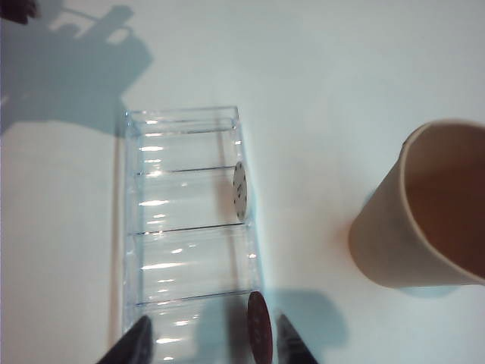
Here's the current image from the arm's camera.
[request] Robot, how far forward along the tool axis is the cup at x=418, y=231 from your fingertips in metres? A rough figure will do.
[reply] 0.04 metres
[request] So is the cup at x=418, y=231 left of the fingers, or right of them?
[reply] right
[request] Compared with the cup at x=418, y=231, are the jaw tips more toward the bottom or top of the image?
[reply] bottom
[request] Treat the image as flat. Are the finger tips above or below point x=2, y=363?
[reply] above
